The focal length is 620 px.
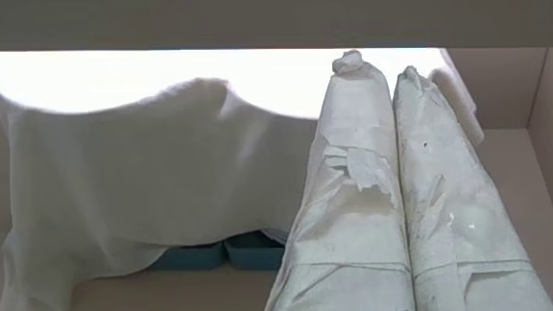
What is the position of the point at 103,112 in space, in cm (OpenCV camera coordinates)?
(-16.9, -4.3, 63.4)

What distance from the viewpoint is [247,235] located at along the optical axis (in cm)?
74.4

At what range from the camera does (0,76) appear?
2.209 ft

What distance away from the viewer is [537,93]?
0.86m

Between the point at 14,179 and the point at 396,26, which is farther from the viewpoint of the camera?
the point at 14,179

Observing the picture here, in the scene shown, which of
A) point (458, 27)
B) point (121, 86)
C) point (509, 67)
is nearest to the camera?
point (458, 27)

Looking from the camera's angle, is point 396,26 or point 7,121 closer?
point 396,26

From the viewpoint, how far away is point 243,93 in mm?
617

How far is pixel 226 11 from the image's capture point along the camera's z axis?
1.355 ft

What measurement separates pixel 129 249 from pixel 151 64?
21.6 centimetres

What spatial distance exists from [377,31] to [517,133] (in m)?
0.57

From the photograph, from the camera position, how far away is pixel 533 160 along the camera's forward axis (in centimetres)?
86.2

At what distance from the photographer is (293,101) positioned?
60.6cm

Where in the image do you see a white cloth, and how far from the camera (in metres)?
[122, 169], 0.666 metres

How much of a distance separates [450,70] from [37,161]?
1.443 feet

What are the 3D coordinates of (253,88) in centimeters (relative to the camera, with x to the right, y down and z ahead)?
(-2.1, -6.6, 62.0)

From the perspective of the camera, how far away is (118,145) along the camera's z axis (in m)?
0.65

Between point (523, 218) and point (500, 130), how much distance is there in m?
0.18
